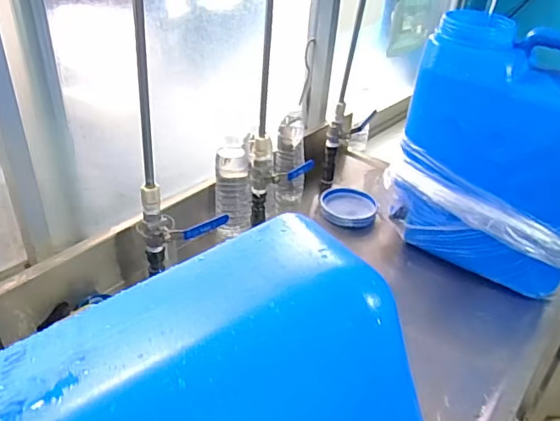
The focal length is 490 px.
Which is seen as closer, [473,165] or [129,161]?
[473,165]

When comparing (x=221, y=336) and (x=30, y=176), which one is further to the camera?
(x=30, y=176)

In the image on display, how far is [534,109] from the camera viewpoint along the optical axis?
70.6cm

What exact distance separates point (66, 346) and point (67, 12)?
0.545m

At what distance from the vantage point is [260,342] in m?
0.302

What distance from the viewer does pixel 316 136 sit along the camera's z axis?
43.55 inches

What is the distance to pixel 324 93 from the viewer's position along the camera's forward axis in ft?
3.973

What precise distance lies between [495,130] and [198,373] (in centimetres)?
62.9

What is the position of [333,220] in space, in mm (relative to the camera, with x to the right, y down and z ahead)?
(110, 20, 1009)

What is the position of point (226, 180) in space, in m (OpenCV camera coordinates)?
(-0.100, -0.056, 0.910)

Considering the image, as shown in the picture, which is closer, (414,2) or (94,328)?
(94,328)

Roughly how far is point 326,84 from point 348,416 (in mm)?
991

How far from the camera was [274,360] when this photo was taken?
0.302 metres

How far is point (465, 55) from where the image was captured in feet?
2.476

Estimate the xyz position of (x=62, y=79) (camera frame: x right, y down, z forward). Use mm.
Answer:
(-323, -195, 732)

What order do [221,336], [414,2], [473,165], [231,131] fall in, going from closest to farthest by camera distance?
[221,336] → [473,165] → [231,131] → [414,2]

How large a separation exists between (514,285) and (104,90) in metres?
0.769

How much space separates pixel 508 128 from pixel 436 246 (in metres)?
0.266

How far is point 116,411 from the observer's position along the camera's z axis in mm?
282

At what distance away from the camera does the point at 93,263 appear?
2.574ft

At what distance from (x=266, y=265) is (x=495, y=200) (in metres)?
0.560

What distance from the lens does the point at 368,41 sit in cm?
136.4

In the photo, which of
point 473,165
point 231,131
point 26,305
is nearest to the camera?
point 26,305
